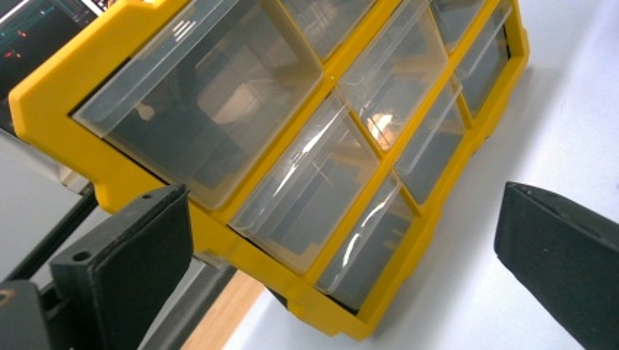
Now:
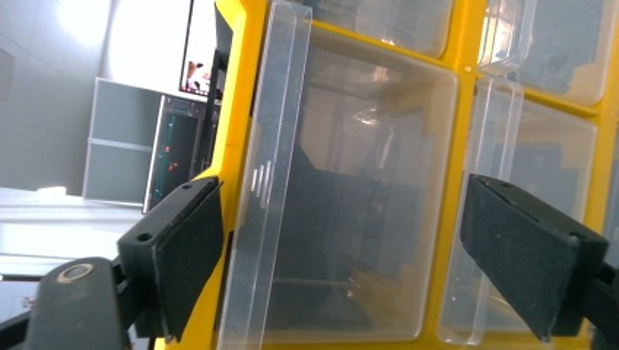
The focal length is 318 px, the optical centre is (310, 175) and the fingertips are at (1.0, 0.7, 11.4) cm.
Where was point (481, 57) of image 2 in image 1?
[342, 75]
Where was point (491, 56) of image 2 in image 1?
[347, 79]
